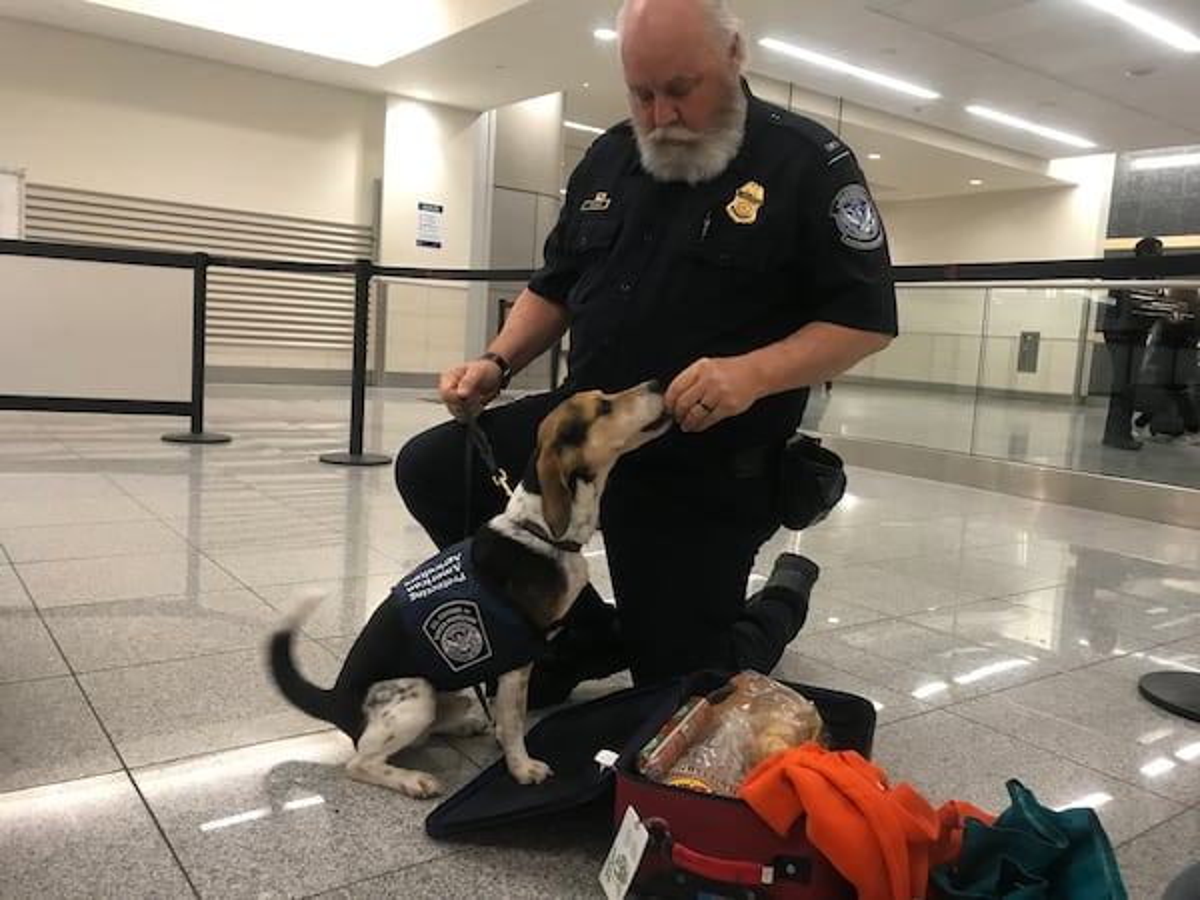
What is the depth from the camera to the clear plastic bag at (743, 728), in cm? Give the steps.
Edges: (786, 684), (712, 794)
Real size across the view: about 22.3 cm
Size in the image = sqrt((786 - 712)^2 + (794 - 684)^2) = 133 px
Focal length: about 970 px
Depth = focal length * real size / size in the image = 970 * 22.3 / 133 = 162.6 cm
